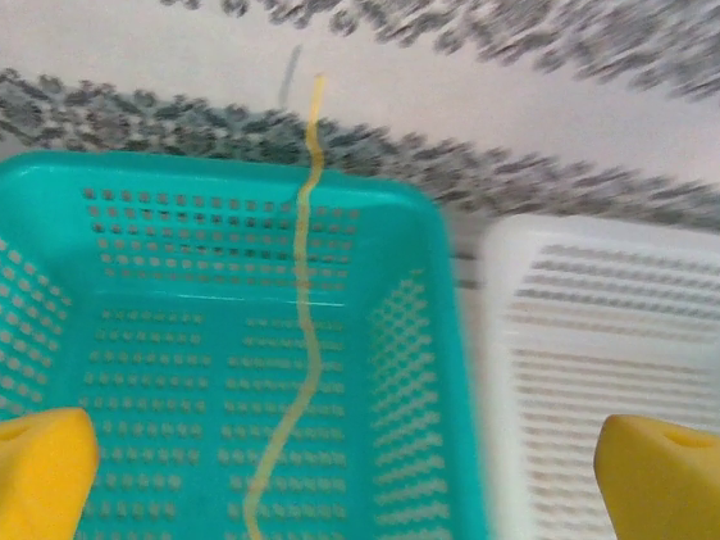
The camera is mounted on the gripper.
Is the teal plastic basket seen at (17, 199) down or up from the white slotted plastic basket seen at (606, 327) as it appears in the image?
Answer:
up
What lateral direction should the gripper take to approach the white slotted plastic basket seen at (606, 327)?
Answer:
right
Please indicate whether the teal plastic basket seen at (17, 199) is to the left or right of the robot's gripper in the image.
Answer:
left
